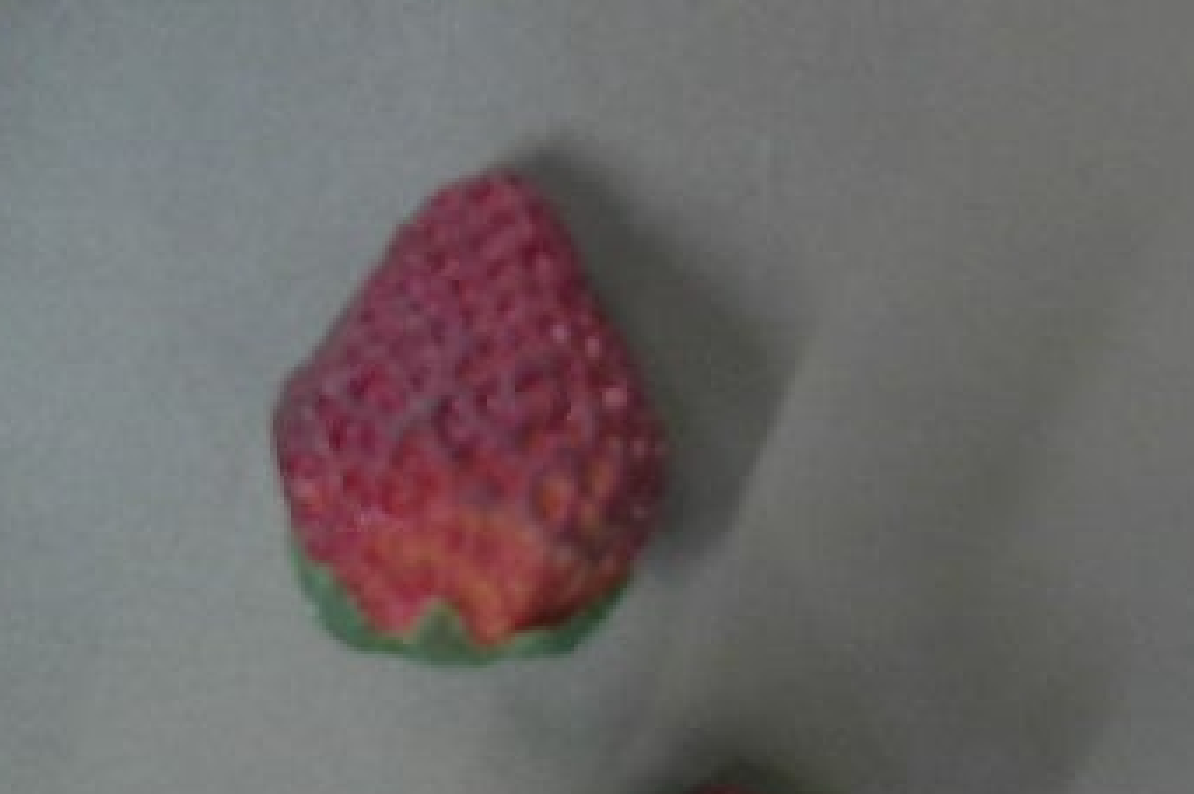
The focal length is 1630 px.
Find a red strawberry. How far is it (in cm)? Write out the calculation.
Location: (467, 438)
Endpoints: (370, 277), (557, 649)
Size in pixels = sqrt((557 - 370)**2 + (649 - 277)**2) = 416 px
True size ~ 3.3 cm
Distance = focal length * true size / size in pixels = 1630 * 3.3 / 416 = 12.9 cm
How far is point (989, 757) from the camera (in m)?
0.160
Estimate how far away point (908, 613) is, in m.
0.153
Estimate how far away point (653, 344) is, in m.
0.144
